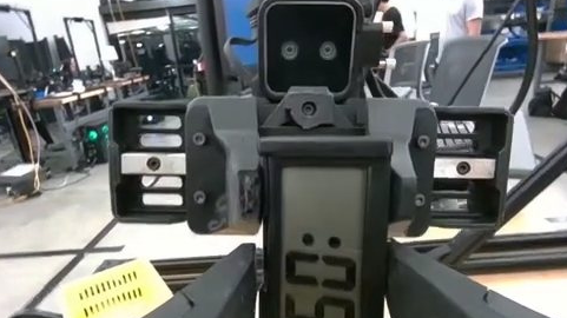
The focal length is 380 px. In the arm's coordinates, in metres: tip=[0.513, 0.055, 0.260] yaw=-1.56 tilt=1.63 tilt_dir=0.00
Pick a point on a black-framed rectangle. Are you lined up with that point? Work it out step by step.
Black-framed rectangle: pixel (320, 262)
Going straight down, the gripper lands at: (316, 255)
Offset right in the picture ≈ 0.001 m
Offset up in the picture ≈ -0.007 m
Picture right, in the arm's axes = (cos(yaw), sin(yaw)) = (cos(-1.56), sin(-1.56)) = (0.011, -1.000)
Picture up, in the arm's axes = (-sin(yaw), cos(yaw)) = (1.000, 0.011)
Move = offset right × picture right + offset up × picture up = 0.001 × (0.011, -1.000) + (-0.007) × (1.000, 0.011) = (-0.007, -0.001) m
New position = tip + move = (0.513, 0.055) + (-0.007, -0.001) = (0.506, 0.054) m
Distance to move = √((-0.007)² + (-0.001)²) = 0.007 m
Lined up (within 0.02 m)? 0.007 < 0.02, so yes
